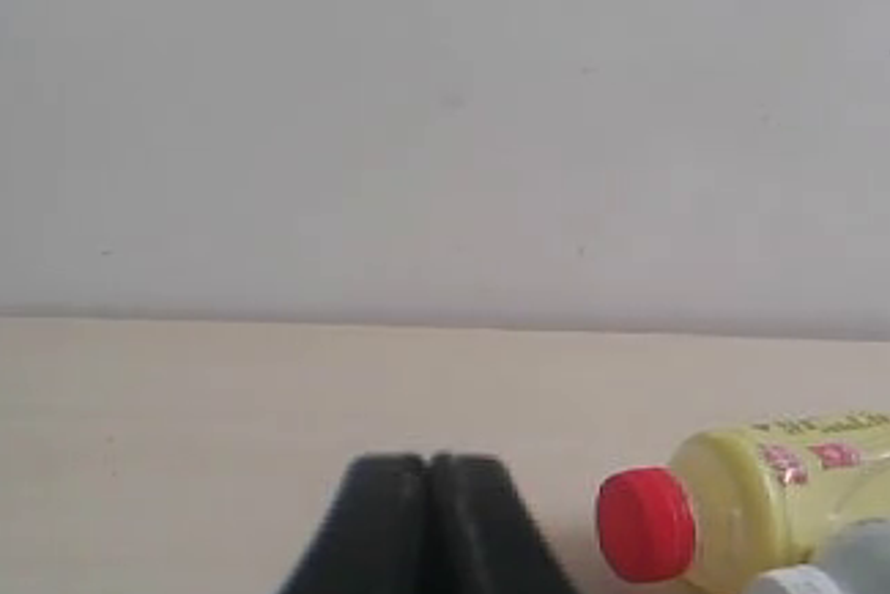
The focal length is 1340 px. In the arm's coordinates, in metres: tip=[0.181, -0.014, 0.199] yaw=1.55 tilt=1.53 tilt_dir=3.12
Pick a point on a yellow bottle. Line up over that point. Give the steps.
Yellow bottle: pixel (748, 496)
Spot straight below the gripper: below the picture
Gap right in the picture ≈ 0.134 m
Gap up in the picture ≈ 0.311 m
Picture right, in the arm's axes = (cos(yaw), sin(yaw)) = (cos(1.55), sin(1.55)) = (0.021, 1.000)
Picture up, in the arm's axes = (-sin(yaw), cos(yaw)) = (-1.000, 0.021)
Move = gap right * picture right + gap up * picture up = 0.134 * (0.021, 1.000) + 0.311 * (-1.000, 0.021) = (-0.308, 0.141) m
New position = tip + move = (0.181, -0.014) + (-0.308, 0.141) = (-0.127, 0.127) m
Length of the move = sqrt((-0.308)^2 + 0.141^2) = 0.339 m
Lined up before moving (within 0.02 m)? 0.339 >= 0.02, so no
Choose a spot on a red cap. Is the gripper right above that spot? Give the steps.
Red cap: pixel (644, 529)
Spot straight below the gripper: below the picture
Gap right in the picture ≈ 0.097 m
Gap up in the picture ≈ 0.308 m
Picture right, in the arm's axes = (cos(yaw), sin(yaw)) = (cos(1.55), sin(1.55)) = (0.021, 1.000)
Picture up, in the arm's axes = (-sin(yaw), cos(yaw)) = (-1.000, 0.021)
Move = gap right * picture right + gap up * picture up = 0.097 * (0.021, 1.000) + 0.308 * (-1.000, 0.021) = (-0.306, 0.103) m
New position = tip + move = (0.181, -0.014) + (-0.306, 0.103) = (-0.125, 0.089) m
Length of the move = sqrt((-0.306)^2 + 0.103^2) = 0.323 m
Lined up (within 0.02 m)? 0.323 >= 0.02, so no
